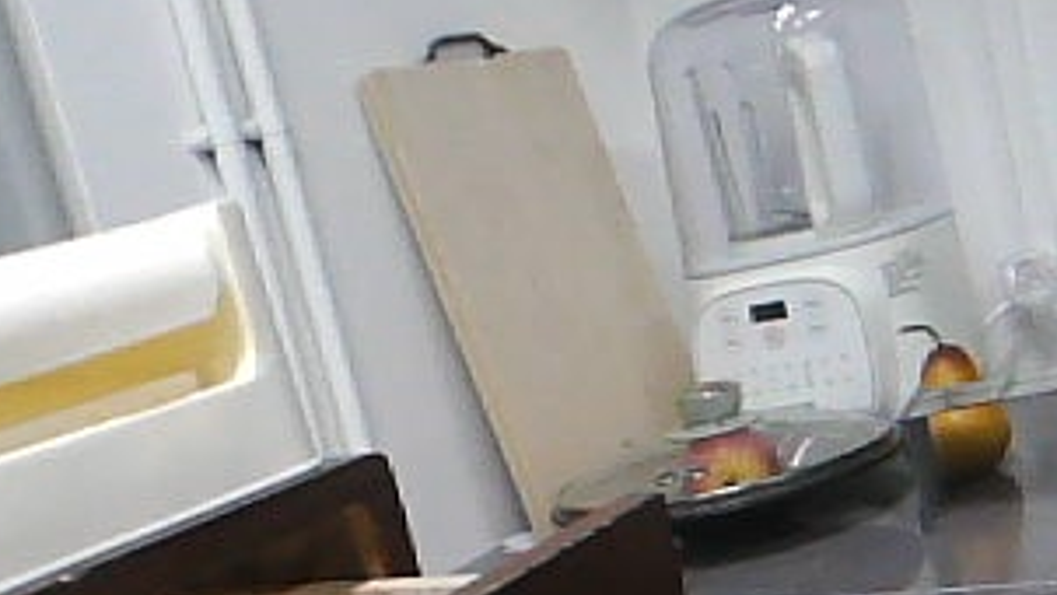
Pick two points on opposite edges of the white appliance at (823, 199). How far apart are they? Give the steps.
Real size ≈ 21.1 cm
Edges: (680, 234), (939, 171)
Size in the image = √((939 - 680)² + (234 - 171)²) = 267 px
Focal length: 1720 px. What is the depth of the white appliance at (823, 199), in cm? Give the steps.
Distance from the camera = focal length × real size / size in the image = 1720 × 21.1 / 267 = 135.9 cm
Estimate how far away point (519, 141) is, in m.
1.414
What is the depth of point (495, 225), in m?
1.360
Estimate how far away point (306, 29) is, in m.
1.240
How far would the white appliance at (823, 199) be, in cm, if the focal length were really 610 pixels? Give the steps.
Distance from the camera = focal length × real size / size in the image = 610 × 21.1 / 267 = 48.2 cm
